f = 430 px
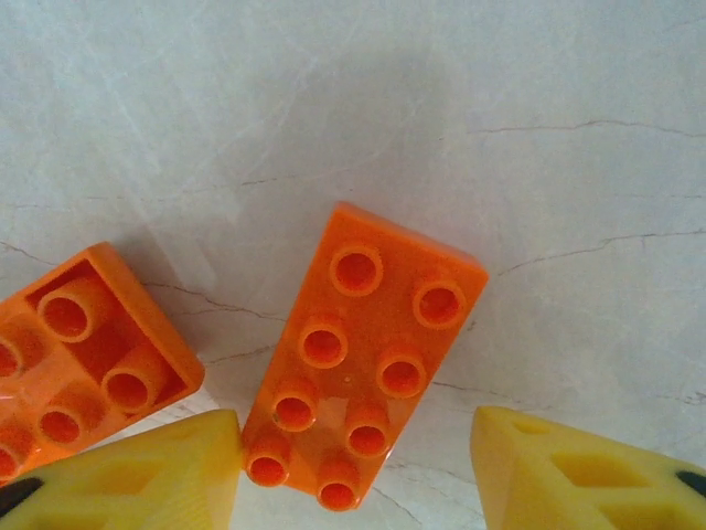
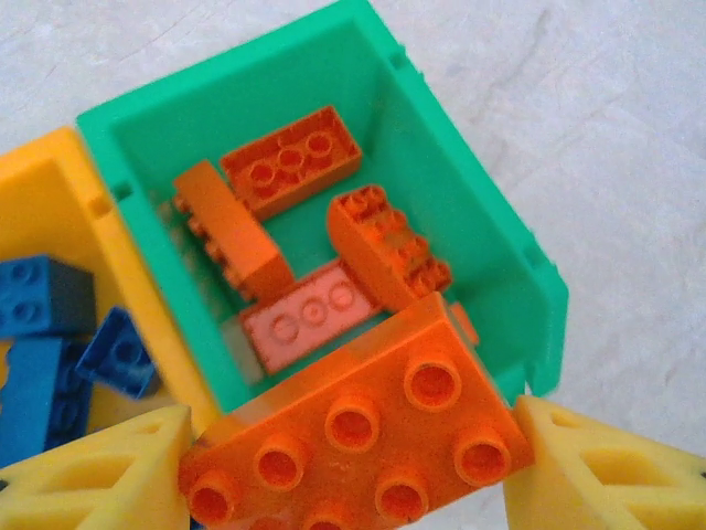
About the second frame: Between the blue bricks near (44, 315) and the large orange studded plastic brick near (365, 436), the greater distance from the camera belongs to the blue bricks.
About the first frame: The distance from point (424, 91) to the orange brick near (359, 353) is five centimetres.
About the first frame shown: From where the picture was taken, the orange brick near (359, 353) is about eight centimetres away.
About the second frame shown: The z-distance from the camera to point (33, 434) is seventeen centimetres.
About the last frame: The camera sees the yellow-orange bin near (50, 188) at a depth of sixteen centimetres.
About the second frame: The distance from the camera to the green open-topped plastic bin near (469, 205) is sixteen centimetres.
